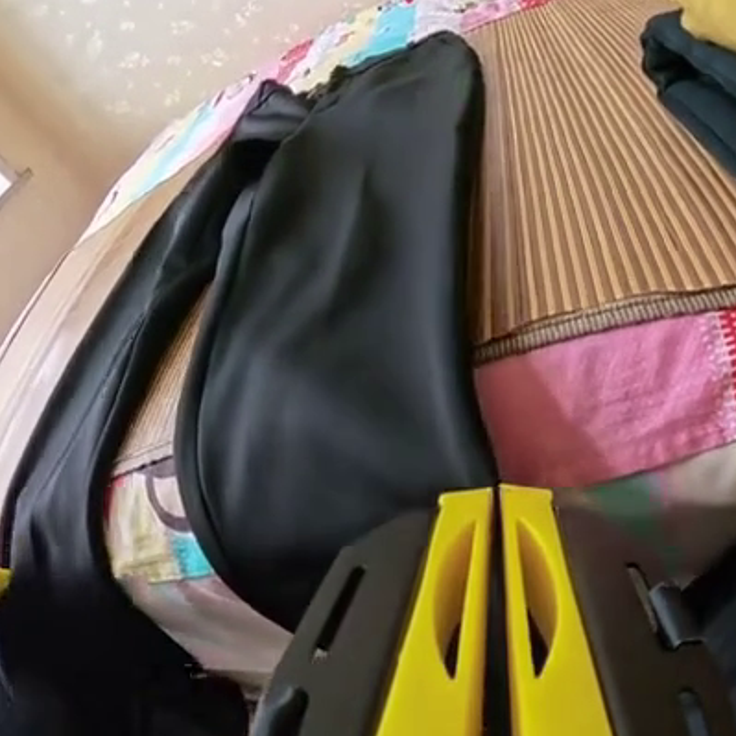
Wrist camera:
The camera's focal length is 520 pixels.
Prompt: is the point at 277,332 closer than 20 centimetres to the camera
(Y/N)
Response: N

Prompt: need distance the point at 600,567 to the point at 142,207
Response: 125.7 centimetres

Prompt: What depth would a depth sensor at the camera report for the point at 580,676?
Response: 6.1 centimetres

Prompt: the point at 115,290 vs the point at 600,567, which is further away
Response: The point at 115,290

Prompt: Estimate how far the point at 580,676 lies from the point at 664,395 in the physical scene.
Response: 18.8 centimetres

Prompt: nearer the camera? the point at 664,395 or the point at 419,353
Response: The point at 664,395

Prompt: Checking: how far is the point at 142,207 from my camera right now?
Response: 113.5 centimetres

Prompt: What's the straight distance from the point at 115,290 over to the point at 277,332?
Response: 46.8 centimetres

